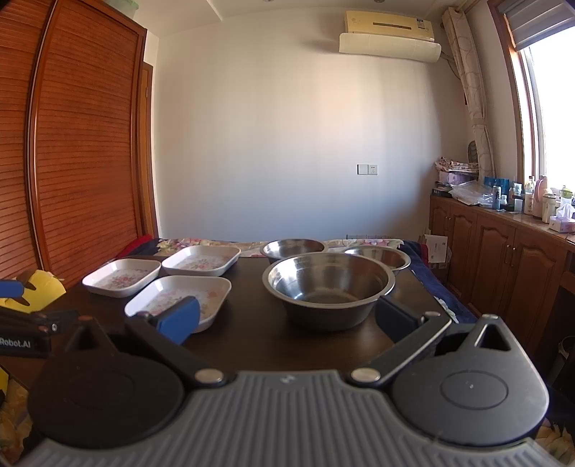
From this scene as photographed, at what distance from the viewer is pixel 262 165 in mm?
2029

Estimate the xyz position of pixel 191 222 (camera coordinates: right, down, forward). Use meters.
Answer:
(-0.854, -0.140, 2.181)

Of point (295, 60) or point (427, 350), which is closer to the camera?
point (427, 350)

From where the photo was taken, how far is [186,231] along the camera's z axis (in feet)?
7.231

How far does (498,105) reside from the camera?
1255 mm

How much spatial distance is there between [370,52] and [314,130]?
2.734ft

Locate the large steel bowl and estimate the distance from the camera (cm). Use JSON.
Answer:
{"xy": [329, 287], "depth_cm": 38.2}

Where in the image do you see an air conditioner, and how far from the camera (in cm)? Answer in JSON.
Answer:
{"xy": [390, 38], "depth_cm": 145.7}

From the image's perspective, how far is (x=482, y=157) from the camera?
1489 millimetres

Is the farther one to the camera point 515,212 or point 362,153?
point 362,153

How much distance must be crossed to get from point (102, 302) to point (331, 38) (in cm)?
231.5

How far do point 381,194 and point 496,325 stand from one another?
2.085 m

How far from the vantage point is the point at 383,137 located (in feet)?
6.247

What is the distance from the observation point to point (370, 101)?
6.030 ft

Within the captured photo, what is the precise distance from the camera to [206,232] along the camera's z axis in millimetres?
2192

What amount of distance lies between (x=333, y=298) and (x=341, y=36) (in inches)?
77.44

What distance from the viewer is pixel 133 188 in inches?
46.48

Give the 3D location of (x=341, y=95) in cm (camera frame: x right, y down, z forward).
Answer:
(39.4, -112.2, 184.8)

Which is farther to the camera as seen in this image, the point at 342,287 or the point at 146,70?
the point at 146,70
